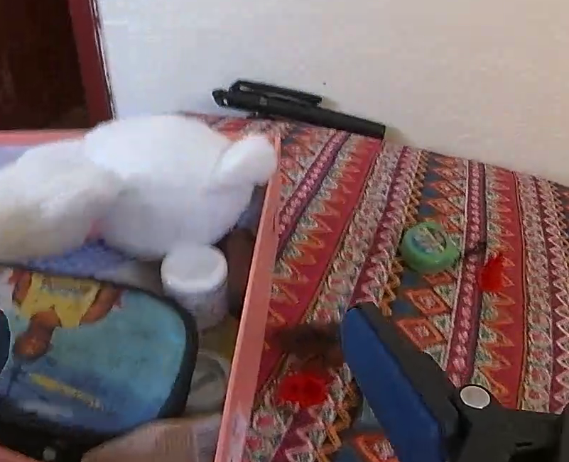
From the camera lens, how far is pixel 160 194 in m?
0.340

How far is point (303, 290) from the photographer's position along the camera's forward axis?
1.563ft

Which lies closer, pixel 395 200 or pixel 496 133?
pixel 395 200

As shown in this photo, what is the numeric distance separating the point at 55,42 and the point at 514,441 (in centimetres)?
205.9

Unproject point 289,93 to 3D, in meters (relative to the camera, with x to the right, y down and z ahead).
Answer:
(0.011, -0.218, 0.817)

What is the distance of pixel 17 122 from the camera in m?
1.745

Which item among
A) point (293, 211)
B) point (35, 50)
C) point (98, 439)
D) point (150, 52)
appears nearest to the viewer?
point (98, 439)

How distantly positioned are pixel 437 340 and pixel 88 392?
28.8 cm

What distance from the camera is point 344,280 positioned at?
48.9 centimetres

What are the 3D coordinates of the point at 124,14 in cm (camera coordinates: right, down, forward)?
(-27.7, -38.8, 84.6)

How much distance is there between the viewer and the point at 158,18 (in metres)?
0.831

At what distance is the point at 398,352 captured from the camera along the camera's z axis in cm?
8.8

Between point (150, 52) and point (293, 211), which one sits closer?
point (293, 211)

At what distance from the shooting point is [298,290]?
476mm

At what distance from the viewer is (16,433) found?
24.8 cm

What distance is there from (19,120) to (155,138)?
66.64 inches

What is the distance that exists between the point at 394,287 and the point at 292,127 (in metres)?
0.348

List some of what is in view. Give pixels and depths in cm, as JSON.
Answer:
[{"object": "green tin", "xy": [428, 245], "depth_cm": 51.2}]
